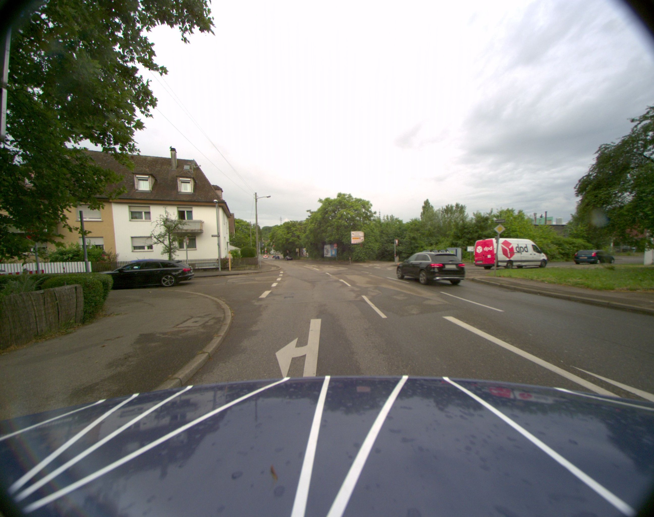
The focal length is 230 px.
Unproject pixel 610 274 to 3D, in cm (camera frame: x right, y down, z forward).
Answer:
(1301, 62, 1057)

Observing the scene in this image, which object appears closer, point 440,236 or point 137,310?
point 137,310

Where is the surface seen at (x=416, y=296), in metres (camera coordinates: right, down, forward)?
(3.42, 1.40, 8.94)

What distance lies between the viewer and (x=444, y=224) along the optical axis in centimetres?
3952

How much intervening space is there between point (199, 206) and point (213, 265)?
6.07 m

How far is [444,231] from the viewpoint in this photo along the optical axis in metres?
39.8

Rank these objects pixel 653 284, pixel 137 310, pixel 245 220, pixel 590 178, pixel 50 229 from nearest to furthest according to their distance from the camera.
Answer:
pixel 50 229, pixel 137 310, pixel 653 284, pixel 590 178, pixel 245 220

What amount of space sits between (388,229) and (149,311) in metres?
42.0

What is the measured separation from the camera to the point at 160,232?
22.0 metres

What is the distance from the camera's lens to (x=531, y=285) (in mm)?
10123

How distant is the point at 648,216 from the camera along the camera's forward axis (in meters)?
9.04

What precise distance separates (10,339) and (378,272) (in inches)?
756

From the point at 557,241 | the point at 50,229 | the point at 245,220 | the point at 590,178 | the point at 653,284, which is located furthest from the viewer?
the point at 245,220

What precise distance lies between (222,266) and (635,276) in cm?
2482

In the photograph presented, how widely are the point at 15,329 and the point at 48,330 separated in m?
0.54

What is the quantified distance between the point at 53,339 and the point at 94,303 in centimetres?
103

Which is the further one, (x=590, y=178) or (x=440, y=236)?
(x=440, y=236)

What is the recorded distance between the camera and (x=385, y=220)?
53972mm

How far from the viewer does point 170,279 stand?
484 inches

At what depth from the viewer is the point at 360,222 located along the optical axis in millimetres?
36500

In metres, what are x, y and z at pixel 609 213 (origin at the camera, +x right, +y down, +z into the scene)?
(13.20, -2.23, 10.78)

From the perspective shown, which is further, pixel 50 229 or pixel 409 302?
pixel 409 302

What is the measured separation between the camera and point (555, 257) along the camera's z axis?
32486mm
